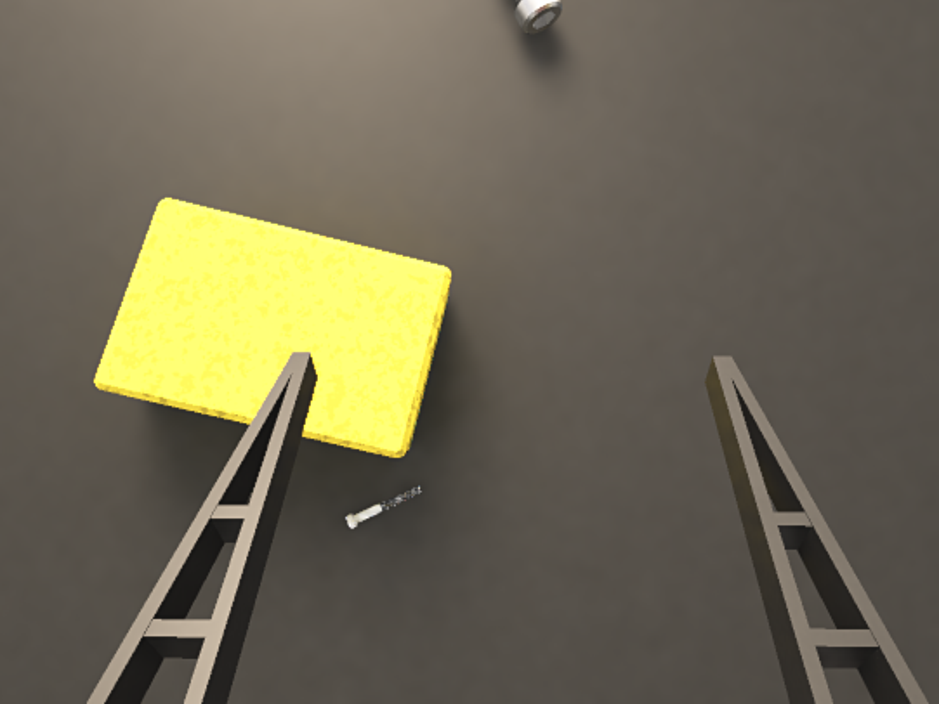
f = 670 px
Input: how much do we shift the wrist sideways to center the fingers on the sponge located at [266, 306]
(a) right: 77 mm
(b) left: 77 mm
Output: (b) left: 77 mm
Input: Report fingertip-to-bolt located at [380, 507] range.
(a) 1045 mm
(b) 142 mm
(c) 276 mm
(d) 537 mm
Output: (b) 142 mm
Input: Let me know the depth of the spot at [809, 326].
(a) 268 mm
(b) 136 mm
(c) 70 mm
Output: (a) 268 mm
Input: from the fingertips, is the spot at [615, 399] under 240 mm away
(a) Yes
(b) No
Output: (a) Yes
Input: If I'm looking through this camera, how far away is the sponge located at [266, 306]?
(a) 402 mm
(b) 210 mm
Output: (b) 210 mm
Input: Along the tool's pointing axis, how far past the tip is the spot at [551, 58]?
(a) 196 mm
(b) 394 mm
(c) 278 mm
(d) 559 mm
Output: (a) 196 mm
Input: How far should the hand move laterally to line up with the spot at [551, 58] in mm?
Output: right: 16 mm
